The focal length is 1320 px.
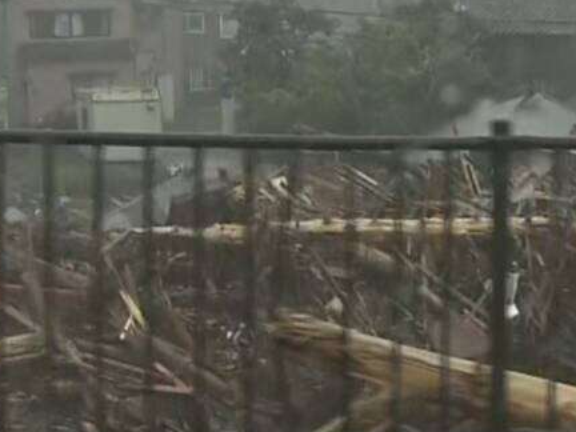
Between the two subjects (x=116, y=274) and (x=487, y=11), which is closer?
(x=116, y=274)

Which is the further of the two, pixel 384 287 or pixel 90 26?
pixel 90 26

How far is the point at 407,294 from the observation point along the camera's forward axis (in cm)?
464

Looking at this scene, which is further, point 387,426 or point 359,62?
point 359,62

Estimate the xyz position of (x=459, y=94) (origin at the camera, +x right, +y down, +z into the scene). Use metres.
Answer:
(1.54, -1.11, 11.89)

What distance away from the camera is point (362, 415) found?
443 cm

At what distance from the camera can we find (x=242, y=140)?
4083 mm

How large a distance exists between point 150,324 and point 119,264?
80 cm

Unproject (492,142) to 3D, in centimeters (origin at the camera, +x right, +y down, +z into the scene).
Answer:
(62, -22, 397)

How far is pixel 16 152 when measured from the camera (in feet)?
14.4

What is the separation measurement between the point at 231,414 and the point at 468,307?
89cm

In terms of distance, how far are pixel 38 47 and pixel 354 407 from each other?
9075mm

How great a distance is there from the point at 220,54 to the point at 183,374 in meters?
7.96

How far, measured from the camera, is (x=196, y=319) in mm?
4370

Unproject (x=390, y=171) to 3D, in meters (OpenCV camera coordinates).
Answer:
(0.33, -0.15, 4.36)

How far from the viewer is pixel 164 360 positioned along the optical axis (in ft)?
15.5

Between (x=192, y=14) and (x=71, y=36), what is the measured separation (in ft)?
3.75

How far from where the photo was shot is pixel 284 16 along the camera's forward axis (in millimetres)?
12287

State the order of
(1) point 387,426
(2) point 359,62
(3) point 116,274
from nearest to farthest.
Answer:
(1) point 387,426
(3) point 116,274
(2) point 359,62

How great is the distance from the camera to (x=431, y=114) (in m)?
11.8

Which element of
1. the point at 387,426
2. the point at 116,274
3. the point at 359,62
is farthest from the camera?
the point at 359,62

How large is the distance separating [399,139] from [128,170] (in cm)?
111

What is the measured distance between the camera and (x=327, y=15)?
12251mm
